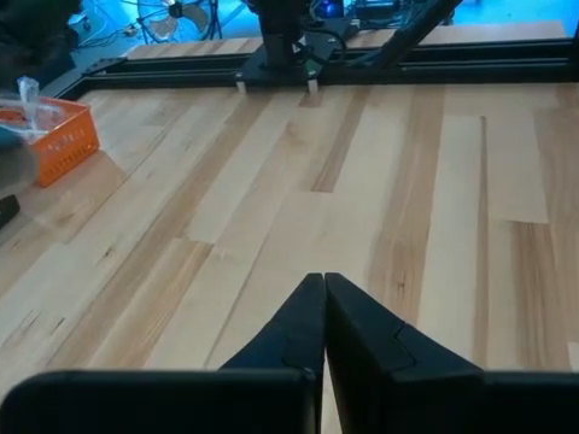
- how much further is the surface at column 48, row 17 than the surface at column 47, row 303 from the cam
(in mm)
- 57 mm
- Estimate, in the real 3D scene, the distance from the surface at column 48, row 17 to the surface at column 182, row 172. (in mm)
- 200 mm
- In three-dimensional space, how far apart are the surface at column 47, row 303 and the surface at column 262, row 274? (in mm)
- 190 mm
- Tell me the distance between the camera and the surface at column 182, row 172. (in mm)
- 446 mm
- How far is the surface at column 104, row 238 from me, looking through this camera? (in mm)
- 386 mm
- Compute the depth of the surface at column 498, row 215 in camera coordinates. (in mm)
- 316 mm
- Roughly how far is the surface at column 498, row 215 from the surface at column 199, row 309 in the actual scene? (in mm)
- 252 mm
